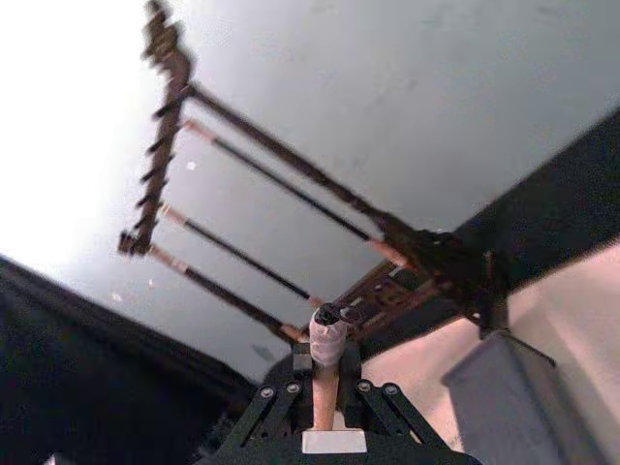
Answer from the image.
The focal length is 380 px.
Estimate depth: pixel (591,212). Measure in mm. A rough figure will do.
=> 310
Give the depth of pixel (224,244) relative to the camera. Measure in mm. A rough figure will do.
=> 406
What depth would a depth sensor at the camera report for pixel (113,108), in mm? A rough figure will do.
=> 561
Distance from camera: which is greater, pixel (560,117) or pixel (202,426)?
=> pixel (202,426)
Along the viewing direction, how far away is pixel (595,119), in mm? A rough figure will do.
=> 365
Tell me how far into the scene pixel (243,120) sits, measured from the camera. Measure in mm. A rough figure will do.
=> 304
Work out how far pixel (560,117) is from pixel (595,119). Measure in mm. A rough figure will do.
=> 29
